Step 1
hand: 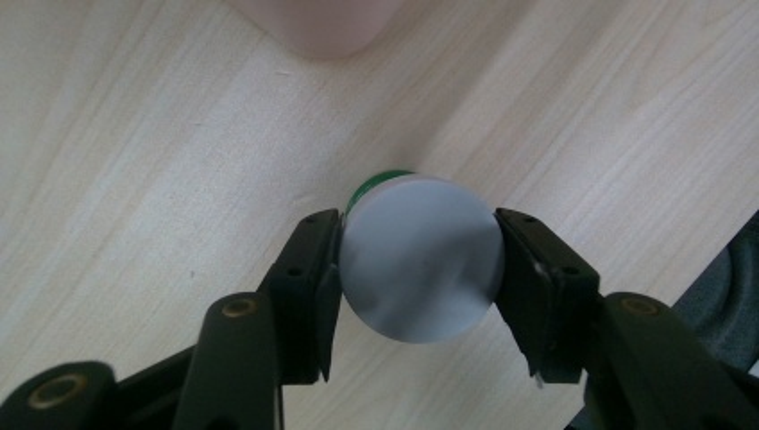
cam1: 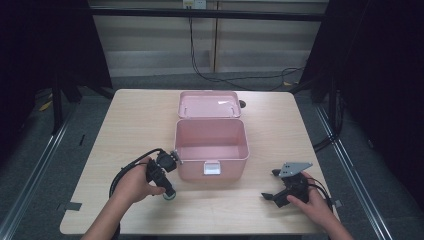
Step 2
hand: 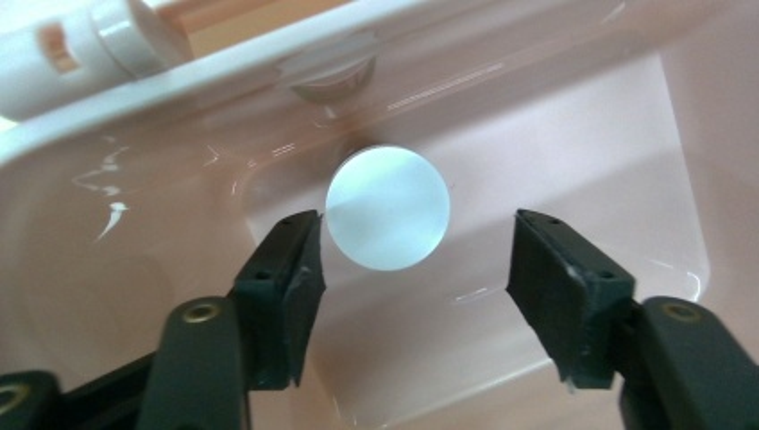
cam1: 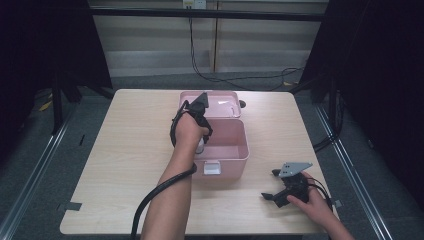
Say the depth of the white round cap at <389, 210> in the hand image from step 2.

Its depth is about 0.123 m.

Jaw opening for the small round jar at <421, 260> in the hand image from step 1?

0.038 m

